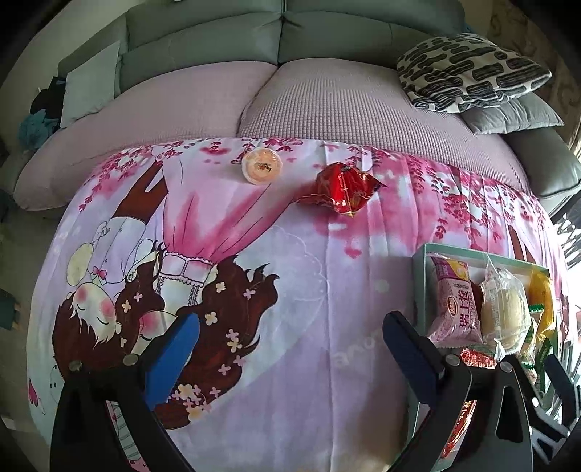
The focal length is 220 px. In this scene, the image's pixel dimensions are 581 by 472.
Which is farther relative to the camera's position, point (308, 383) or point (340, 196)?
point (340, 196)

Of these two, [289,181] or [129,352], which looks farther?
[289,181]

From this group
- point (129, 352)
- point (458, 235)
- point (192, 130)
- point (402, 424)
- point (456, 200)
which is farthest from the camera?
point (192, 130)

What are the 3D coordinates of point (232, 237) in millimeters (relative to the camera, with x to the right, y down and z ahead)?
(-61, -12, 231)

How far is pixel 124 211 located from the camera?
0.791ft

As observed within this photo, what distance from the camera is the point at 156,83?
20.92 inches

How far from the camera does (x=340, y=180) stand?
0.666ft

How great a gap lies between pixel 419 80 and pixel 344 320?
0.546 m

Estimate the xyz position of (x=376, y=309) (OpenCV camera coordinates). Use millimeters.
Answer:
(82, 56, 193)

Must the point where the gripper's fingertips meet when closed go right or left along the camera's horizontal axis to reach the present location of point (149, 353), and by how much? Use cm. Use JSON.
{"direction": "left", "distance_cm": 5.6}

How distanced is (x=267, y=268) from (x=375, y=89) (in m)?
0.476

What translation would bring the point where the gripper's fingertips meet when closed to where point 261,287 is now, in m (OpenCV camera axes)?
(-0.026, 0.000, 0.076)

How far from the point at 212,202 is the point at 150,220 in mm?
84

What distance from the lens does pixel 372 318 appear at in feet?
0.622

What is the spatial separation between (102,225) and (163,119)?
30.7cm

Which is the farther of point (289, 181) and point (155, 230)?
point (289, 181)

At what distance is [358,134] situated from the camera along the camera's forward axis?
32.3 cm

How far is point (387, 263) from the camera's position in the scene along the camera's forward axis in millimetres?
215

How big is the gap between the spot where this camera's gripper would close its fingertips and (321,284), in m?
0.082

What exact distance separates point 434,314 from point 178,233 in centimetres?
26.9

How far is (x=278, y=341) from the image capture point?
18.3 cm

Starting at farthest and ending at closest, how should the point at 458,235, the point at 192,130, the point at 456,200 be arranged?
the point at 192,130
the point at 456,200
the point at 458,235

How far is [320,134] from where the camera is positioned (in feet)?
1.077

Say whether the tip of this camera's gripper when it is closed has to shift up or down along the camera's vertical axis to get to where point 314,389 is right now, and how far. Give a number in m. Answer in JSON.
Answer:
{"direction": "down", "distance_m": 0.084}

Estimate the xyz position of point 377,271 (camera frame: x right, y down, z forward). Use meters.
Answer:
(0.088, 0.022, 0.211)

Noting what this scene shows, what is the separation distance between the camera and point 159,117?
1.301 ft

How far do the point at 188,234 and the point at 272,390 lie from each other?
0.593ft
